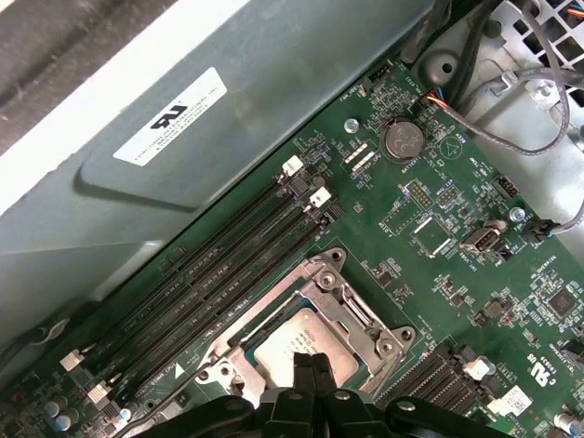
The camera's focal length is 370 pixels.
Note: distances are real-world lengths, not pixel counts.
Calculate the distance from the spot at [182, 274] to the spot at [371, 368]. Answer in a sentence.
They're about 4.3 inches apart.
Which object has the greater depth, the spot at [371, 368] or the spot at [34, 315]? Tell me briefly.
Probably the spot at [371, 368].
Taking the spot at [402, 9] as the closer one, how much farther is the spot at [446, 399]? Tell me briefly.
1.2 inches more distance.
